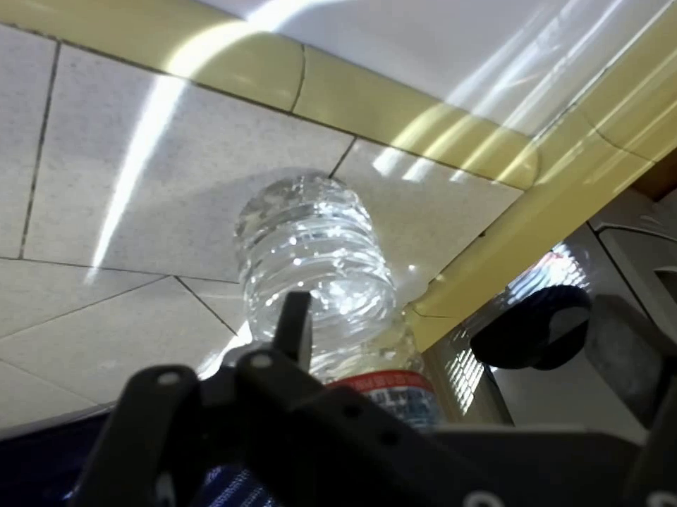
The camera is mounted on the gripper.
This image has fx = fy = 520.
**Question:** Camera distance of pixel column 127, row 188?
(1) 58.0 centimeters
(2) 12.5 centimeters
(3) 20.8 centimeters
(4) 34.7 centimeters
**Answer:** 3

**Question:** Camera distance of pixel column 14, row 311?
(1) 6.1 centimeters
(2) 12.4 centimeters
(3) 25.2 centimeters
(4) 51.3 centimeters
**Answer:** 3

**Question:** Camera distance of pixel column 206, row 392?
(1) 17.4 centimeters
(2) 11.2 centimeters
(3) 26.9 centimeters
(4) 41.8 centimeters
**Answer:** 2

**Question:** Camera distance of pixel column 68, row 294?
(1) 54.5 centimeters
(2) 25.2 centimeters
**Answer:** 2

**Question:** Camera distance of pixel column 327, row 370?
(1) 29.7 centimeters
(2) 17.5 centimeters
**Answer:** 2

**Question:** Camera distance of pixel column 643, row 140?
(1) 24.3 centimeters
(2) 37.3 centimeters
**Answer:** 1

